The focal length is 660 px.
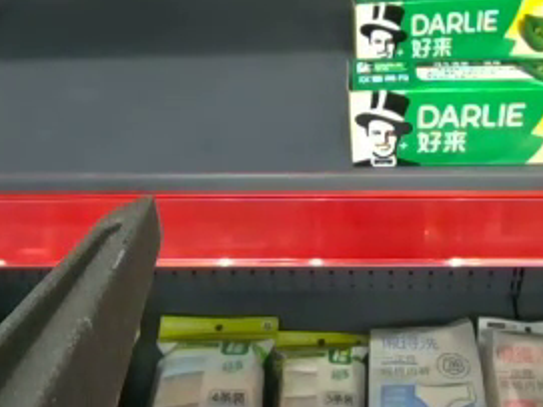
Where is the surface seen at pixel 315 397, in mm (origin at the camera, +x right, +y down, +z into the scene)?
(48, 211, 700)

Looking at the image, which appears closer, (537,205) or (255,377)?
(537,205)

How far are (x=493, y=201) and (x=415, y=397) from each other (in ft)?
1.324

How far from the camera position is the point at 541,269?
2.378 feet

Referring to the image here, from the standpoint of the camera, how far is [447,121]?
1.024 feet

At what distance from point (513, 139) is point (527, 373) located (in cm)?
44.9

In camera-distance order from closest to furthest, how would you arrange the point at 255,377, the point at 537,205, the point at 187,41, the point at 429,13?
1. the point at 537,205
2. the point at 429,13
3. the point at 187,41
4. the point at 255,377

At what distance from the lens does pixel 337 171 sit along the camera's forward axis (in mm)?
332

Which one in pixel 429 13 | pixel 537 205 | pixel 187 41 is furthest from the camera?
pixel 187 41

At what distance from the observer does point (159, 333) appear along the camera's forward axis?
805 mm

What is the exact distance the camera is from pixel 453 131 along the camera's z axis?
0.315 m

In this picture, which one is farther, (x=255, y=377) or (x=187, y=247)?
(x=255, y=377)

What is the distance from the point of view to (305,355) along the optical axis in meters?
0.743

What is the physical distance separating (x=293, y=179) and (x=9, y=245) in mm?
156

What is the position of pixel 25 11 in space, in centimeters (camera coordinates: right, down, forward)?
(-18.5, -14.5, 53.7)

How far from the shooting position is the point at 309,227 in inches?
13.08

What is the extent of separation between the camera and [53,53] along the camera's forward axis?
1.566ft

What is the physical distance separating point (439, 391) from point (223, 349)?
251 mm

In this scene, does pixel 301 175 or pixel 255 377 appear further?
pixel 255 377

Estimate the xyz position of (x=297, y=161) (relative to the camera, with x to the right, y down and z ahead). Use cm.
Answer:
(1.4, -2.1, 34.4)

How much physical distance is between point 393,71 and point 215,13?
8.93 inches

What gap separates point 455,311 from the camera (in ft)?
2.504

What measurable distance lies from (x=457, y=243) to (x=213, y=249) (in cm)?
12.5
